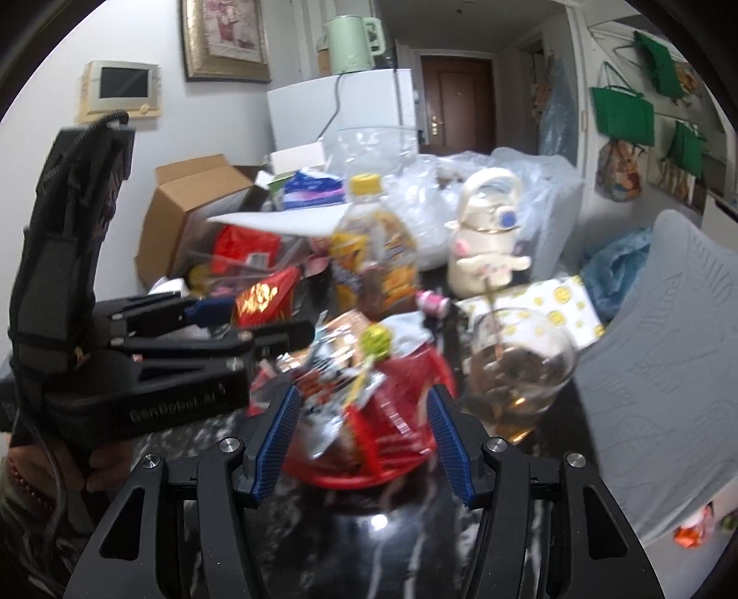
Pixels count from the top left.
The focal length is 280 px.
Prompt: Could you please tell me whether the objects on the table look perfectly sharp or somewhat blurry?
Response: Somewhat blurry

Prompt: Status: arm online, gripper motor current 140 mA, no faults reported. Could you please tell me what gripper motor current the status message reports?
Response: 140 mA

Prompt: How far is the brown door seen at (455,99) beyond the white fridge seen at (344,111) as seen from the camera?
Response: 74.6 in

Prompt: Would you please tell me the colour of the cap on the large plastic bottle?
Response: The cap on the bottle is yellow.

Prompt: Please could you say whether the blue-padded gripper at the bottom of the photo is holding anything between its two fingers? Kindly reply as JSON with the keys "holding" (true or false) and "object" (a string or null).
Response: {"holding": false, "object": null}

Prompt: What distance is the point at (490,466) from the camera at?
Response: 2.9 in

